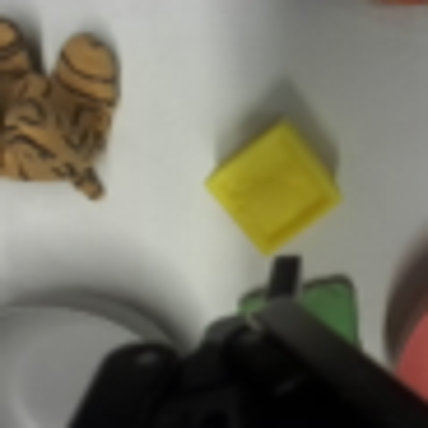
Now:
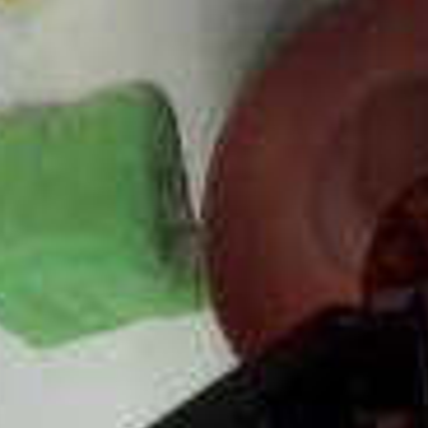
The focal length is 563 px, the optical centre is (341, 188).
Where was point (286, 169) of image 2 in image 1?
[422, 331]
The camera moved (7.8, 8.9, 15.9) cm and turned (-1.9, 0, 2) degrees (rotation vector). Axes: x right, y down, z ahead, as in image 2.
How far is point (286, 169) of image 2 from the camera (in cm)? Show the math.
In image 1: (422, 331)
Lens distortion: small
Corrected for the turn = (422, 331) rotated by (1.9, 0, -2) degrees = (426, 308)
Parallax in x = 426 - 286 = 140 px
Pixels from centre = 426 - 341 = 85 px
Depth = (focal length * move right - pixels from centre * move ahead) / parallax = (563 * 7.8 - 85 * 15.9) / 140 = (4391.4 - 1351.5) / 140 = 3039.9 / 140 = 21.7 cm
